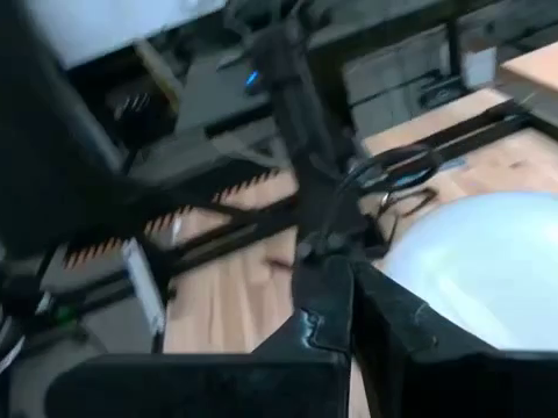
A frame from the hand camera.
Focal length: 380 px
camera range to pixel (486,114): 685 millimeters
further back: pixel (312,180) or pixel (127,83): pixel (127,83)
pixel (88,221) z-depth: 2512 millimeters
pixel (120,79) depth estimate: 2637 millimeters
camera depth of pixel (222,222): 758 millimeters
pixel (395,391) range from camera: 63 millimeters
